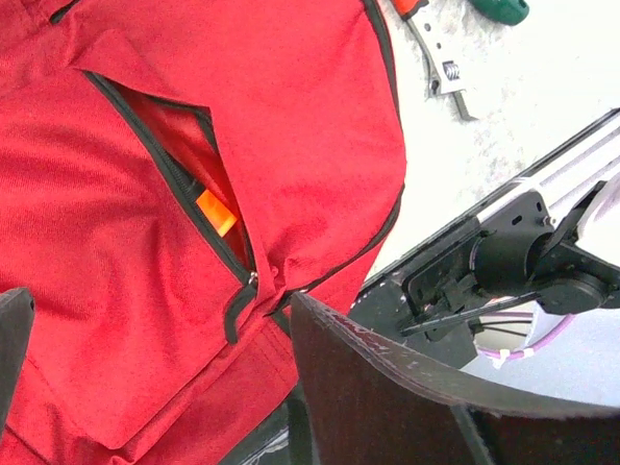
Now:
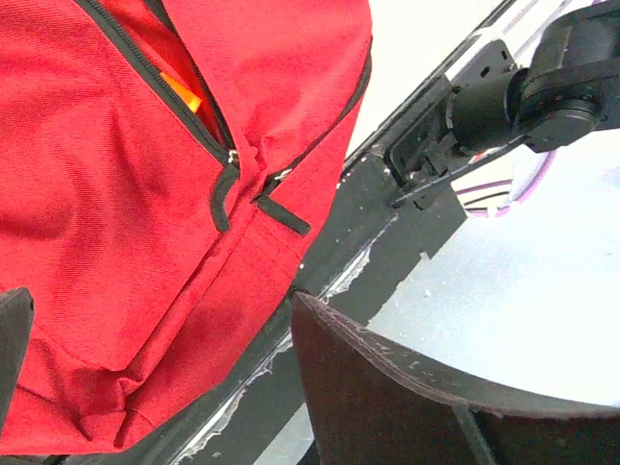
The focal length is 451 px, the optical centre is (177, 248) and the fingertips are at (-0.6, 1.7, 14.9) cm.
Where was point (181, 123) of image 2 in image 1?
[208, 245]
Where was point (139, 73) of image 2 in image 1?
[178, 200]
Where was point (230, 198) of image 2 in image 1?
[245, 312]
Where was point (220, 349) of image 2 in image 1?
[211, 443]
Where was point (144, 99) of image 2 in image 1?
[179, 221]
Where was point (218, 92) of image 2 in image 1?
[250, 217]
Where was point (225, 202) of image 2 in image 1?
[239, 315]
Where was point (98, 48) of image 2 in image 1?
[148, 174]
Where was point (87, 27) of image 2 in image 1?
[141, 155]
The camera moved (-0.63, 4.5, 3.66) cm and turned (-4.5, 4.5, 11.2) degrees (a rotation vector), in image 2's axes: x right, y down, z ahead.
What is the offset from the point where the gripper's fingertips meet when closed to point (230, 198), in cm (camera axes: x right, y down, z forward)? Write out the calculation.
Same point in image 1: (245, 312)
Lens distortion: small
Corrected for the turn = (245, 312) rotated by (4.5, -4.5, -11.2) degrees = (216, 265)
Disparity in y = 265 - 198 = 67 px
Pixels from centre = 265 - 248 = 17 px
Depth = (focal length * move down - pixels from centre * move ahead) / disparity = (451 * 4.5 - 17 * 3.66) / 67 = (2029.5 - 62.22) / 67 = 1967.28 / 67 = 29.4 cm
Right of the camera = (x - centre x) * depth / focal length = (230 - 177) * 29.4 / 451 = 3.5 cm
Down from the camera = (y - centre y) * depth / focal length = (198 - 248) * 29.4 / 451 = -3.3 cm
Offset = (right, down, depth) - fingertips = (3.5, -3.3, 29.4) - (-0.6, 1.7, 14.9) = (4.1, -5.0, 14.5) cm
Between the fingers? no
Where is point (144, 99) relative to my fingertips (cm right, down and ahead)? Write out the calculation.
Same point in image 1: (179, 221)
Lens distortion: small
Corrected for the turn = (179, 221) rotated by (4.5, -4.5, -11.2) degrees = (135, 189)
Disparity in y = 189 - 99 = 90 px
Pixels from centre = 189 - 248 = -59 px
Depth = (focal length * move down - pixels from centre * move ahead) / disparity = (451 * 4.5 - (-59) * 3.66) / 90 = (2029.5 - (-215.94)) / 90 = 2245.44 / 90 = 24.9 cm
Right of the camera = (x - centre x) * depth / focal length = (144 - 177) * 24.9 / 451 = -1.8 cm
Down from the camera = (y - centre y) * depth / focal length = (99 - 248) * 24.9 / 451 = -8.2 cm
Offset = (right, down, depth) - fingertips = (-1.8, -8.2, 24.9) - (-0.6, 1.7, 14.9) = (-1.2, -9.9, 10.0) cm
Between the fingers? no
